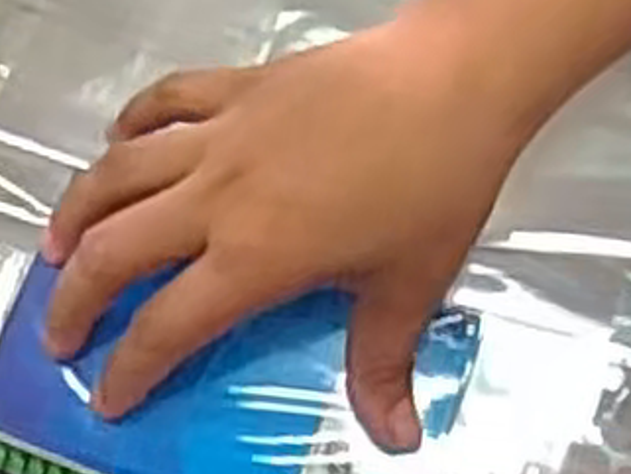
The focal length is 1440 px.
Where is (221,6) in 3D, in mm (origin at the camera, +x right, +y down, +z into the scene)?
(-33, -81, 506)

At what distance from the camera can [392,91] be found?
35.6 cm

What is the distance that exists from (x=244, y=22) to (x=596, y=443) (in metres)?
0.19

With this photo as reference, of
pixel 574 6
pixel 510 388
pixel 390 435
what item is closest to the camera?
pixel 574 6

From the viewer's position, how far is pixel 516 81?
348mm

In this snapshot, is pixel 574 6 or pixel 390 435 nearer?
pixel 574 6

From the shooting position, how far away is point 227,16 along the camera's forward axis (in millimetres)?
507

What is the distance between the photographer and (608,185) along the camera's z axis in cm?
48.9

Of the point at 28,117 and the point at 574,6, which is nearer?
the point at 574,6

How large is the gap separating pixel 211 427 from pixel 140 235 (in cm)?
6.9

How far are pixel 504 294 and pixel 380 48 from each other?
0.14m

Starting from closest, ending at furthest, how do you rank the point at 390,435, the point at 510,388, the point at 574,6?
the point at 574,6, the point at 390,435, the point at 510,388

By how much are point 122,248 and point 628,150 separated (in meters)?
0.19

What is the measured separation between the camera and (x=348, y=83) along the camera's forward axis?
36.5 cm

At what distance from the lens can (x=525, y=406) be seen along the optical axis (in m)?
0.48

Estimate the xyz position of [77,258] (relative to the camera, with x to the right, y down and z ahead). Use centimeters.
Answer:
(-6.4, 0.6, 39.0)

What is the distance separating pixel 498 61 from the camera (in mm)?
347

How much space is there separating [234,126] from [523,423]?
15.9cm

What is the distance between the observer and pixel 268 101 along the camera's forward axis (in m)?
0.38

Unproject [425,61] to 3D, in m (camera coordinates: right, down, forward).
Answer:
(0.027, -0.043, 0.350)

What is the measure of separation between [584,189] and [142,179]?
6.65 inches

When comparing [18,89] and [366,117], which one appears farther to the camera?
[18,89]

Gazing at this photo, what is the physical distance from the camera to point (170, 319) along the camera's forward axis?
38.4 cm
